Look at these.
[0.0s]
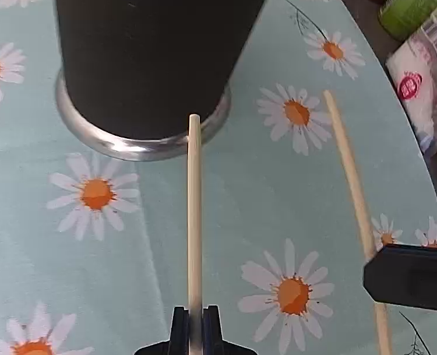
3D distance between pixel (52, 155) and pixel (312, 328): 19 centimeters.
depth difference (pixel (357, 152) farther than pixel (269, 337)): 7 centimeters.
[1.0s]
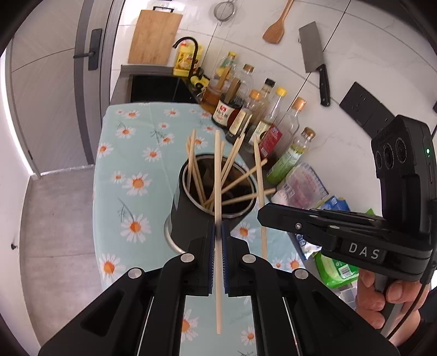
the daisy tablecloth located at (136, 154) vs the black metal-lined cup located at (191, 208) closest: The black metal-lined cup.
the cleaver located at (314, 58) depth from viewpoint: 33 centimeters.
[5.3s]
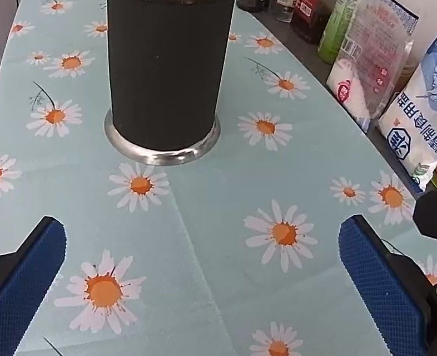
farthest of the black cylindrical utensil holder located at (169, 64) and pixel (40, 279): The black cylindrical utensil holder located at (169, 64).
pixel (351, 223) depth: 11 centimeters.
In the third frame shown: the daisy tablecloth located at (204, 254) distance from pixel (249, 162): 11 centimeters.
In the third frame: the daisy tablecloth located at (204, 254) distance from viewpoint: 27 centimeters.
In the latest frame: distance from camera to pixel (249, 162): 34 centimeters.
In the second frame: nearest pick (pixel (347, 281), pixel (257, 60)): Pixel (347, 281).
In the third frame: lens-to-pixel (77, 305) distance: 23 centimeters.
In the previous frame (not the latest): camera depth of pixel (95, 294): 69 centimeters.
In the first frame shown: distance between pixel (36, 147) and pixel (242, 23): 14 centimeters.
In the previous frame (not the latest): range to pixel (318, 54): 31 centimeters.
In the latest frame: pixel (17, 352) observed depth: 19 centimeters.
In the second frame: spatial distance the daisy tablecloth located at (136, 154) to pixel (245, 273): 42 centimeters.
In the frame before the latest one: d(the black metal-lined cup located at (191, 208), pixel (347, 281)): 46 centimeters.
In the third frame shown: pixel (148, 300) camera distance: 24 centimeters.
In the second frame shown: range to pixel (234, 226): 22 centimeters.
